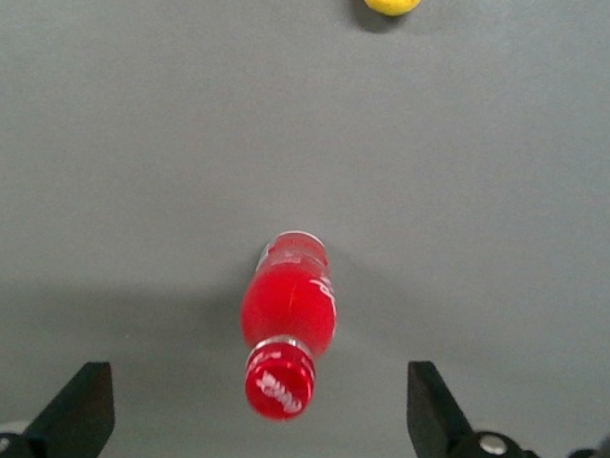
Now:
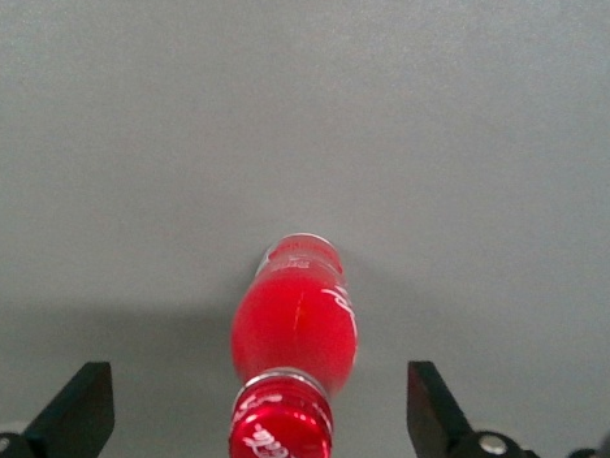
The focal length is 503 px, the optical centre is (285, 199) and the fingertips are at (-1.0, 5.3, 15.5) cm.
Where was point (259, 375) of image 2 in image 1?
[265, 339]
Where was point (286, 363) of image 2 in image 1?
[284, 332]
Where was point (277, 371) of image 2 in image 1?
[278, 337]
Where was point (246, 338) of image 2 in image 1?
[253, 313]
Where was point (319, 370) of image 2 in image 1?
[307, 338]
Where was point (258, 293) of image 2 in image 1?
[262, 282]
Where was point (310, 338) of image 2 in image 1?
[301, 316]
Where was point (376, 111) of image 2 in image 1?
[359, 131]
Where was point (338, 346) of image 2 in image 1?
[322, 322]
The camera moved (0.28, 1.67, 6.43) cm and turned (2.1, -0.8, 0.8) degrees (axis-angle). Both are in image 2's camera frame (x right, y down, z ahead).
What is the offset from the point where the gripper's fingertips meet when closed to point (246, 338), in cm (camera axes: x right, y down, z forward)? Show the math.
Match in image 1: (253, 313)
Lens distortion: small
Corrected for the turn = (253, 313) rotated by (-2.1, 0.8, -0.8) degrees = (262, 333)
Parallax in x = 262 - 246 = 16 px
Pixels from centre = 262 - 285 = -23 px
Depth = (focal length * move right - pixels from centre * move ahead) / parallax = (503 * 0.28 - (-23) * 6.43) / 16 = (140.84 - (-147.89)) / 16 = 288.73 / 16 = 18.0 cm
Right of the camera = (x - centre x) * depth / focal length = (246 - 285) * 18.0 / 503 = -1.4 cm
Down from the camera = (y - centre y) * depth / focal length = (338 - 199) * 18.0 / 503 = 5.0 cm
From the fingertips = (right, down, depth) - fingertips = (-1.4, 5.0, 18.0) - (-1.0, 5.3, 15.5) = (-0.4, -0.3, 2.5) cm
Would the fingertips close on that exact spot? no
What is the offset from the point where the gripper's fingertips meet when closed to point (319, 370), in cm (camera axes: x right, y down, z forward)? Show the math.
Match in image 1: (307, 338)
Lens distortion: small
Corrected for the turn = (307, 338) rotated by (-2.1, 0.8, -0.8) degrees = (316, 358)
Parallax in y = 358 - 370 = -12 px
Pixels from centre = 358 - 199 = 159 px
Depth = (focal length * move down - pixels from centre * move ahead) / parallax = (503 * 1.67 - 159 * 6.43) / (-12) = (840.01 - 1022.37) / (-12) = -182.36 / (-12) = 15.2 cm
Right of the camera = (x - centre x) * depth / focal length = (319 - 285) * 15.2 / 503 = 1.0 cm
Down from the camera = (y - centre y) * depth / focal length = (370 - 199) * 15.2 / 503 = 5.2 cm
From the fingertips = (right, down, depth) - fingertips = (1.0, 5.2, 15.2) - (-1.0, 5.3, 15.5) = (2.0, -0.1, -0.3) cm
Would the fingertips close on that exact spot? yes
